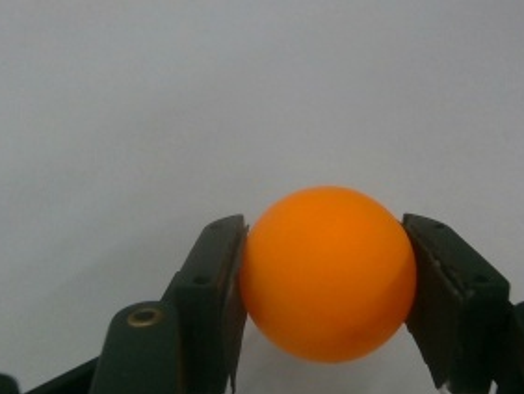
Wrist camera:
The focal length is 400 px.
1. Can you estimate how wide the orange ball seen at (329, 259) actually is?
Approximately 3.4 cm.
